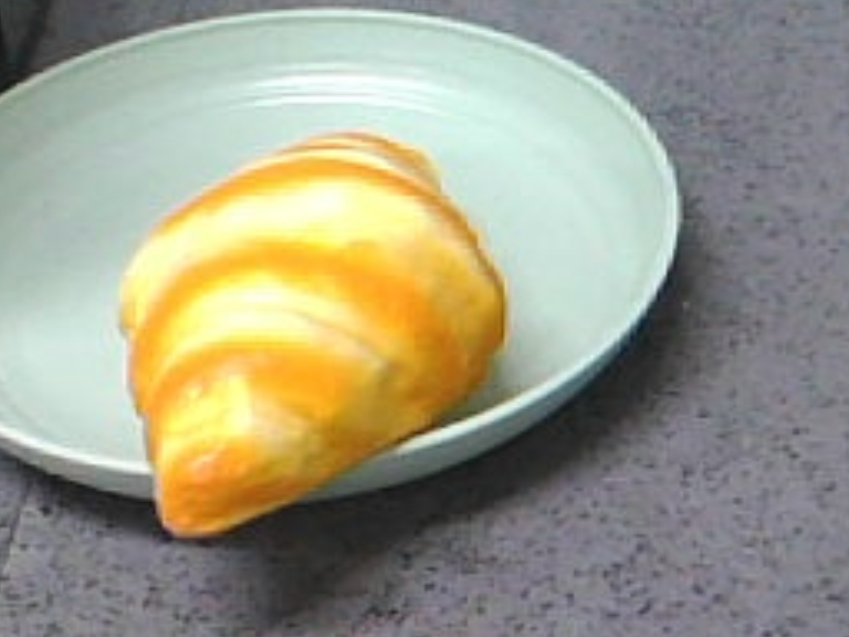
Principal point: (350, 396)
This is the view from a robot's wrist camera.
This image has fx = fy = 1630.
Operator: With the camera at the origin and axes x right, y down, z forward, what are the coordinates of the bread in centimeters?
Robot: [-0.7, -1.7, 31.4]
